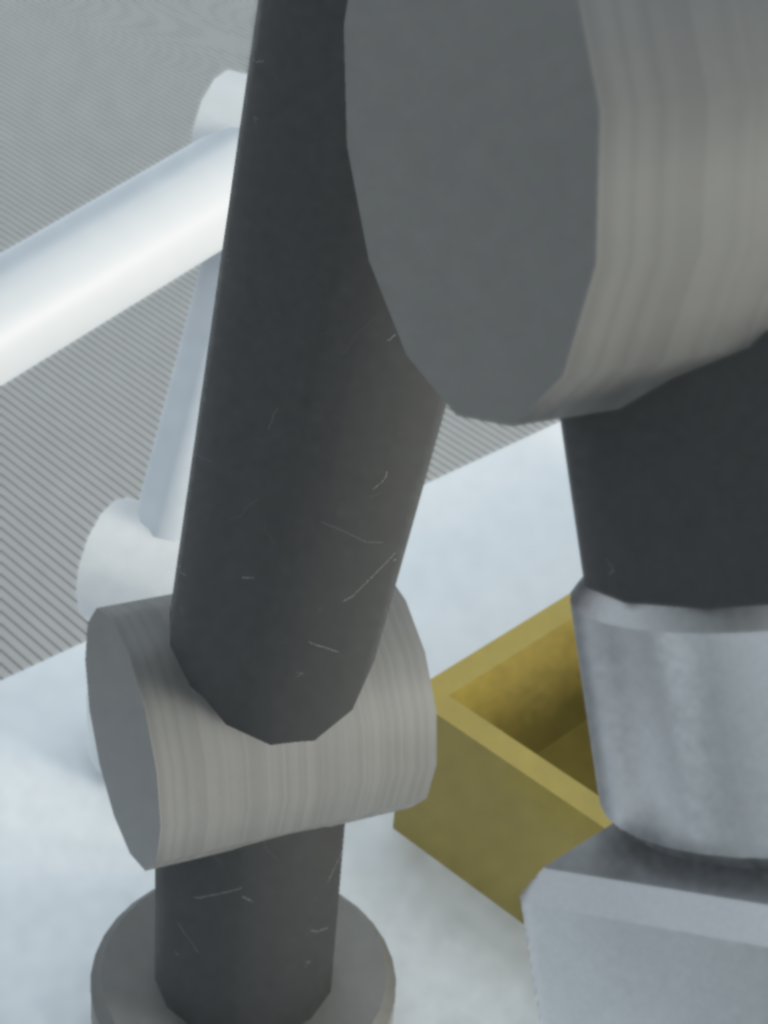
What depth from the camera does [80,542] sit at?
2165 millimetres

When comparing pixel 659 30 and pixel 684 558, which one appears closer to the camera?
pixel 659 30

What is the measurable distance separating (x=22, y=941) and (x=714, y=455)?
1.802 feet

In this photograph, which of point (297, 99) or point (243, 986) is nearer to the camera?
point (297, 99)

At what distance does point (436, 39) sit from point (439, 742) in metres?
0.53

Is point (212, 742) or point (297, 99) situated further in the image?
point (212, 742)

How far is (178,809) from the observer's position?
1.926 ft

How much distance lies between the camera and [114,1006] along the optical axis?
2.255 ft

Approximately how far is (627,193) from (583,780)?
2.083 feet

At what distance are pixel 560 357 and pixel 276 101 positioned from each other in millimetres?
193

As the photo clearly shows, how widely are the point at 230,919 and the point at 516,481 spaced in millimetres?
452

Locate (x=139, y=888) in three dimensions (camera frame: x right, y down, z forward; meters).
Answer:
(-0.100, 0.153, 0.783)

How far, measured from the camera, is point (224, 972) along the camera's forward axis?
661 millimetres

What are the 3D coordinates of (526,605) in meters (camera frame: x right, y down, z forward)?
(0.071, 0.047, 0.960)

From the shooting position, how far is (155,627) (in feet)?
1.97

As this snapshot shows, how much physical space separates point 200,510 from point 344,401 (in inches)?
3.04

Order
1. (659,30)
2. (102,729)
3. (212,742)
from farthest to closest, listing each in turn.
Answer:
(102,729) → (212,742) → (659,30)

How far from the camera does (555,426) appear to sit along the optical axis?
3.617ft

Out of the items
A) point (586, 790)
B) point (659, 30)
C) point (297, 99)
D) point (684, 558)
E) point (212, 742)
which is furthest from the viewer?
point (586, 790)

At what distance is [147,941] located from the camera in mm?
714

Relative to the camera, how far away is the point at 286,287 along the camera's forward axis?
458 millimetres

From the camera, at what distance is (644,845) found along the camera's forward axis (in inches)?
11.79

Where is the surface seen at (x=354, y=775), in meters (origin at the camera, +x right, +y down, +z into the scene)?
(-0.009, 0.083, 0.608)
